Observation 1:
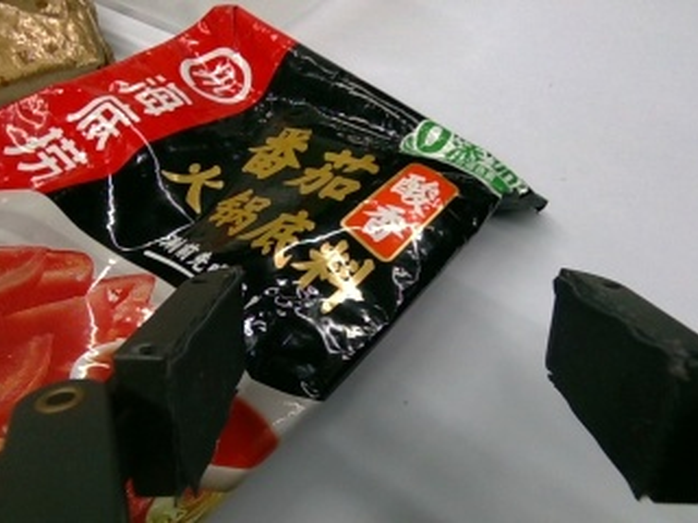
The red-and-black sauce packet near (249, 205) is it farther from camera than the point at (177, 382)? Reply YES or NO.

YES

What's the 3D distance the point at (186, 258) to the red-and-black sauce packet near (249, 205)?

Somewhere around 24 millimetres.

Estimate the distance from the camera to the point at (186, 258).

About 126 millimetres.

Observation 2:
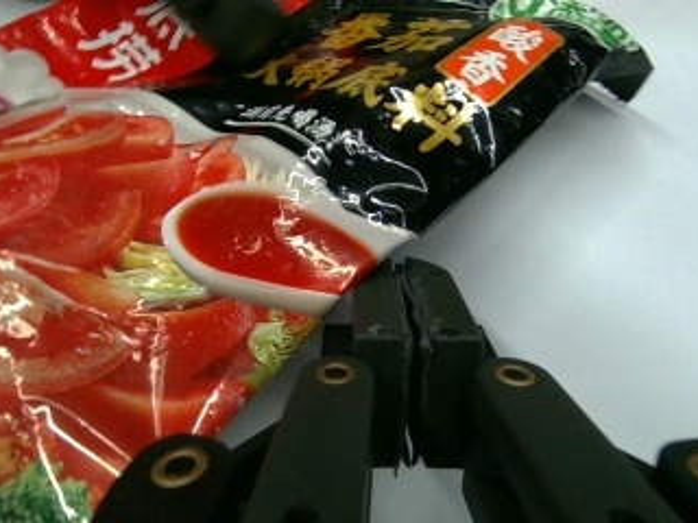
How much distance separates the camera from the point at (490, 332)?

Maybe 122 millimetres.

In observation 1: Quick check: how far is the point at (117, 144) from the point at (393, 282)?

It's about 98 millimetres.

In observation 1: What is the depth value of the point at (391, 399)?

132 millimetres.

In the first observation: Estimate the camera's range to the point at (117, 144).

Maybe 148 millimetres.

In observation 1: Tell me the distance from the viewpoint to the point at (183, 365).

Around 66 millimetres.

